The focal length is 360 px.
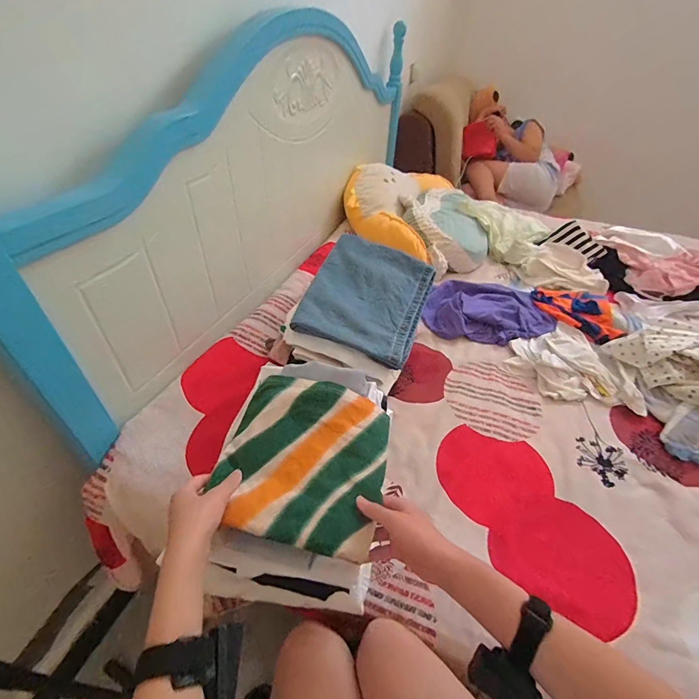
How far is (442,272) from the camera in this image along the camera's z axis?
1226mm

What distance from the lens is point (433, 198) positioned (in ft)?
4.904

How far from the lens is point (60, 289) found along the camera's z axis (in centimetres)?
50.6

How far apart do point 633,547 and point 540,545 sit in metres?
0.156

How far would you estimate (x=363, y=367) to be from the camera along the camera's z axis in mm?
750

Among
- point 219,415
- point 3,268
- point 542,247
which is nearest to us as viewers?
point 3,268

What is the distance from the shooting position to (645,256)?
1.261 metres

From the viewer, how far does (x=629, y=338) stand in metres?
0.935

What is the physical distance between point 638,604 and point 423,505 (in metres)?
0.341

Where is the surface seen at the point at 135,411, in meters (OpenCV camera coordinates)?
(-0.417, 0.121, 0.701)

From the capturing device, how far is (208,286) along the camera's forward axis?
0.808 metres

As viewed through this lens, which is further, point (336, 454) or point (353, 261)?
point (353, 261)

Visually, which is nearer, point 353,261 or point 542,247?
point 353,261

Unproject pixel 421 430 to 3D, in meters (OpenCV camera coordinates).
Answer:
(0.156, 0.175, 0.775)

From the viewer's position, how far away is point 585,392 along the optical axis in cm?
87.4

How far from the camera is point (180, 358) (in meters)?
0.791

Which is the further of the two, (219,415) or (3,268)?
(219,415)

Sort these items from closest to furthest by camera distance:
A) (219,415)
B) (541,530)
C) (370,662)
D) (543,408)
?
(370,662) < (541,530) < (219,415) < (543,408)

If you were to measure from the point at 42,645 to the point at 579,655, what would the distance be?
3.269 feet

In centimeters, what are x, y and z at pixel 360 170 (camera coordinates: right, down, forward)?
(4.2, -68.9, 139.0)

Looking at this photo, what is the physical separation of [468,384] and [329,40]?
3.281 feet

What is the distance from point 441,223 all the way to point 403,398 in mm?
796

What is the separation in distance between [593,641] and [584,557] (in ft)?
0.992
